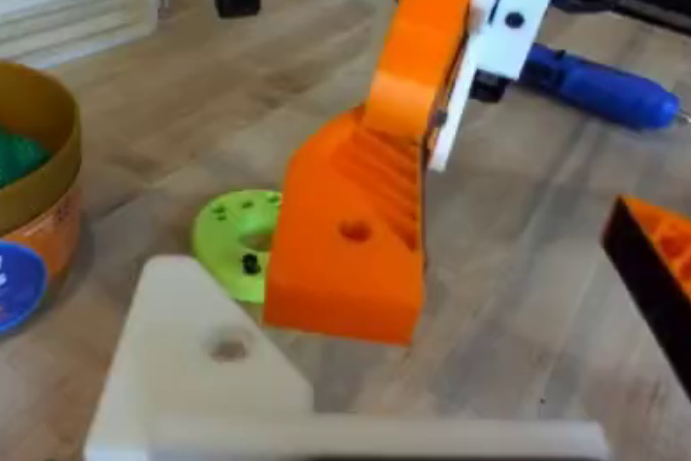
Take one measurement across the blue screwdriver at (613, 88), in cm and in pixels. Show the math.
Actual size ≈ 4.4 cm
Edge pixels: (603, 116), (620, 71)
Size in pixels = √((620 - 603)² + (116 - 71)²) = 48 px
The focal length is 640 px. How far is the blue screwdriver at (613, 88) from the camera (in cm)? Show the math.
Depth = focal length · actual size / size in pixels = 640 · 4.4 / 48 = 58.7 cm
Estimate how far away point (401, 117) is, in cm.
18.2
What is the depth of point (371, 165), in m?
0.170
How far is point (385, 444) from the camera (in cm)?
8.4
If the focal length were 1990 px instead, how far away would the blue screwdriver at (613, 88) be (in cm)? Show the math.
Depth = focal length · actual size / size in pixels = 1990 · 4.4 / 48 = 182.4 cm
